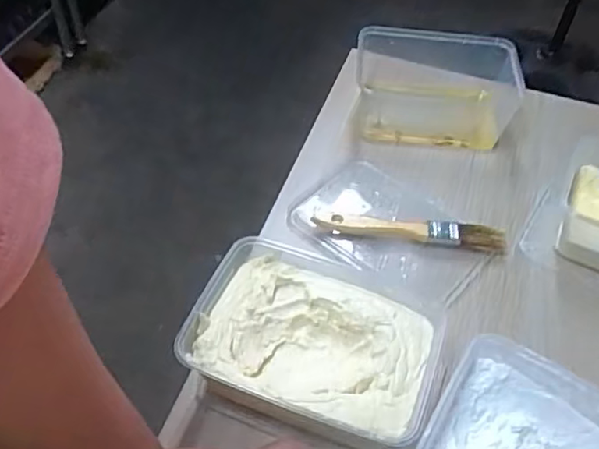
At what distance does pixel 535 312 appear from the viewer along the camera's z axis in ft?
1.695

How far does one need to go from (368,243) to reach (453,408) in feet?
0.624

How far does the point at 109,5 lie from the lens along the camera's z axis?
229.5 centimetres

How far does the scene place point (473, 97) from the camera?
0.684m

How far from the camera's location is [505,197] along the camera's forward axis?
0.600 metres

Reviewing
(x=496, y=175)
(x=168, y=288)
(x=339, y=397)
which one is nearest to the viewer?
(x=339, y=397)

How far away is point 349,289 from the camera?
0.453 meters

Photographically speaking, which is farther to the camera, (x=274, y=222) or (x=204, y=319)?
(x=274, y=222)

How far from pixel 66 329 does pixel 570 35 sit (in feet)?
6.831

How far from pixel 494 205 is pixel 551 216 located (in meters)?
0.055

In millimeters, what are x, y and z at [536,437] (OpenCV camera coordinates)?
(163, 147, 409)

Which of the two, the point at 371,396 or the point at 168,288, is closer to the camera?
the point at 371,396

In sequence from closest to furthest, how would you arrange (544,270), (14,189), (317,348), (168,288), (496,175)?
1. (14,189)
2. (317,348)
3. (544,270)
4. (496,175)
5. (168,288)

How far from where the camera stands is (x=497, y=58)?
2.213ft

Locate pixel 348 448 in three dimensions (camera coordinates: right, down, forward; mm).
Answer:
(35, 163, 432)

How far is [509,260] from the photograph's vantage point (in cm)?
54.3

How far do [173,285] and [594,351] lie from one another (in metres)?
1.001

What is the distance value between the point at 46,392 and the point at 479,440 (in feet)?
0.923

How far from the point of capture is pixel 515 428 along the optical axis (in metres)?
0.410

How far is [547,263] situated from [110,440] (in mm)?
410

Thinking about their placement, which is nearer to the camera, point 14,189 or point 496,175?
point 14,189

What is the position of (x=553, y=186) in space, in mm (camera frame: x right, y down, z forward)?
(257, -38, 604)

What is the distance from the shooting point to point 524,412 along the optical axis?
0.414 meters
